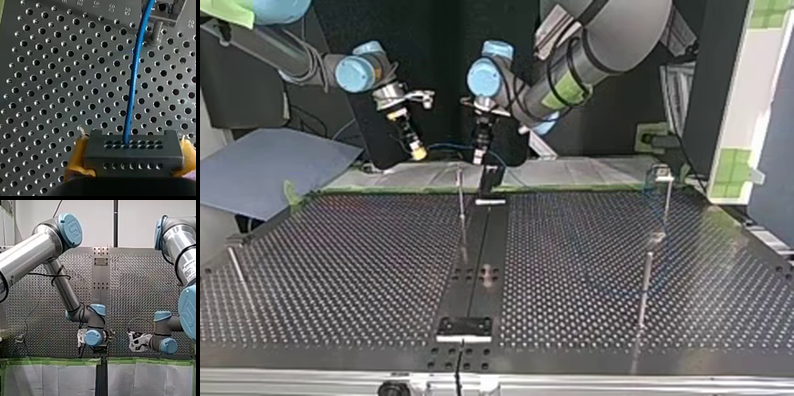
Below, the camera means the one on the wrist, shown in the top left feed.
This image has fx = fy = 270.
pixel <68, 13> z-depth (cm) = 36
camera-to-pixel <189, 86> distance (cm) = 33
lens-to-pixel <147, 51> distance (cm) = 34
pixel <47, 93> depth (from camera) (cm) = 36
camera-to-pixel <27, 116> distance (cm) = 37
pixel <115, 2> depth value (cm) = 35
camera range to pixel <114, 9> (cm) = 35
